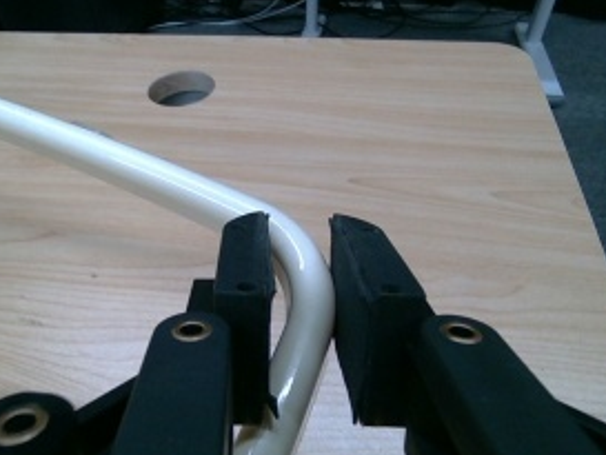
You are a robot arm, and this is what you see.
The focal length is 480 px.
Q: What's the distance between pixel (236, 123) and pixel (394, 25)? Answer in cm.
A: About 169.3 cm
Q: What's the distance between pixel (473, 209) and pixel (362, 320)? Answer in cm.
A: About 19.9 cm
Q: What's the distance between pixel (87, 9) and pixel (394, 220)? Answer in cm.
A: About 150.7 cm
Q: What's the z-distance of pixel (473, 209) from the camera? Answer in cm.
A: About 26.0 cm
